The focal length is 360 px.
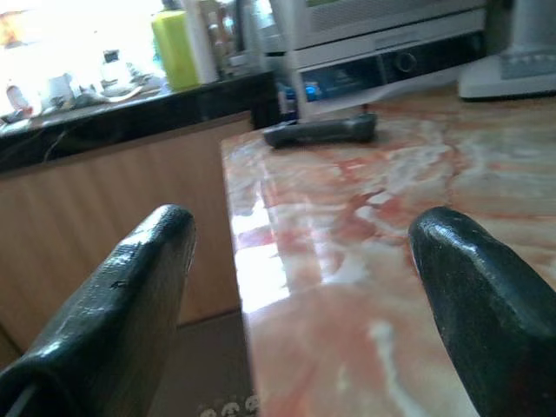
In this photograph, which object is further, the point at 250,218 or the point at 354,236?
the point at 250,218

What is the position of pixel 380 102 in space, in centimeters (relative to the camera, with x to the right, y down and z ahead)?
(19.7, -20.8, 69.3)

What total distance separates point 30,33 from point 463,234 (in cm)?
153.8

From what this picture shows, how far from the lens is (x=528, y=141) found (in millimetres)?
416

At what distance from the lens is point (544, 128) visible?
1.448 ft

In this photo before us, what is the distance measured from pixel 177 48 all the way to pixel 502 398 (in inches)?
39.75

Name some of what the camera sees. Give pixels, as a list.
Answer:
- black remote (321, 129)

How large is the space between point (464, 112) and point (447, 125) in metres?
0.075

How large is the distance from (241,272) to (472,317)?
0.235 m

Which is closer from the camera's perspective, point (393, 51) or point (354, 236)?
point (354, 236)

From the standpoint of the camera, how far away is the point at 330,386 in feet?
0.611

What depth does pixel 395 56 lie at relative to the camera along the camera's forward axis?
796 mm

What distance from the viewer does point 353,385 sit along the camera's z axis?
18.4 cm

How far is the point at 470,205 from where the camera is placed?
31.6 cm

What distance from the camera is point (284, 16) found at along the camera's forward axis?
2.607 feet

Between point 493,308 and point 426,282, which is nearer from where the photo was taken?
point 493,308

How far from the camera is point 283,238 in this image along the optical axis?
329 millimetres

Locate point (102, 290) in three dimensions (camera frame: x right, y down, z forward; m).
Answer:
(-0.032, 0.015, 0.063)
